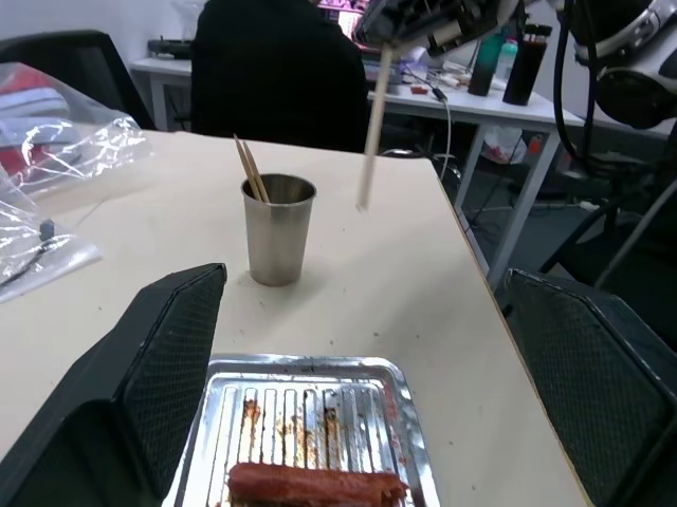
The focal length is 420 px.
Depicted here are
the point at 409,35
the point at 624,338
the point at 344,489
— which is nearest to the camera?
the point at 624,338

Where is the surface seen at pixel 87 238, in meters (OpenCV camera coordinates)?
(-0.240, -0.015, 0.398)

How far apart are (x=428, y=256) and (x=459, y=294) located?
6.4cm

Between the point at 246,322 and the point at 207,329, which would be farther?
the point at 246,322

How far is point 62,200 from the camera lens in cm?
46.8

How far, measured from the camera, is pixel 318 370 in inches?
10.91

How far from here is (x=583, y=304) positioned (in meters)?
0.073

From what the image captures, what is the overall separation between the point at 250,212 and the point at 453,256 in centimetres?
23.0

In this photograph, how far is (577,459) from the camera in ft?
0.236

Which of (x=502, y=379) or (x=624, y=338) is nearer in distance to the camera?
(x=624, y=338)

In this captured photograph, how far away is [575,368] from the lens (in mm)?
74

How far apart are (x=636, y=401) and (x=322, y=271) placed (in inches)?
13.20

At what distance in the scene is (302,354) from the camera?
29.5 centimetres

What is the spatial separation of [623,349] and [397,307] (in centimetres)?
29.8

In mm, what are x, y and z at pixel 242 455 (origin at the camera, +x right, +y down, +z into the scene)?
(-50, 109, 221)

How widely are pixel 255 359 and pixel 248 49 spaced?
80.3 centimetres

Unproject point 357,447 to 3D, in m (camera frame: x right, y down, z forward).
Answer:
(0.012, 0.111, 0.235)

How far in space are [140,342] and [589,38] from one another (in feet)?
1.169

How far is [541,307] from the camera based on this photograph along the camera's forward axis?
3.36 inches

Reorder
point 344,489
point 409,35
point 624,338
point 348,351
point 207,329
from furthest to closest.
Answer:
point 348,351
point 409,35
point 344,489
point 207,329
point 624,338

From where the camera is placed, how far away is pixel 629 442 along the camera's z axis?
0.061 meters

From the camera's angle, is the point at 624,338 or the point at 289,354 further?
the point at 289,354

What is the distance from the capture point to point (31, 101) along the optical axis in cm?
45.4
